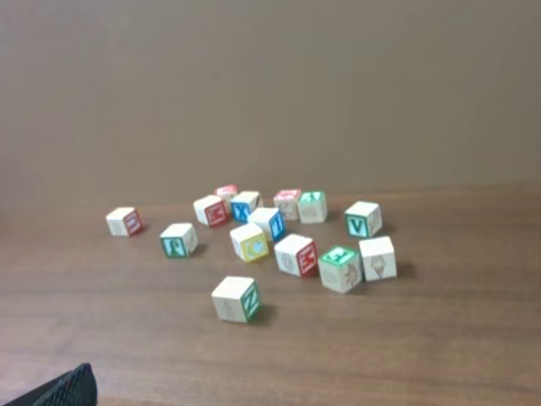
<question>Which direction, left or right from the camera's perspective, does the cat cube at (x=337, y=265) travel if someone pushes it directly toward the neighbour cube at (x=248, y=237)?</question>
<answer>left</answer>
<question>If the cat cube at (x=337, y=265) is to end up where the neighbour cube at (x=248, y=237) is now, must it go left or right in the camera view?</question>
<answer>left</answer>
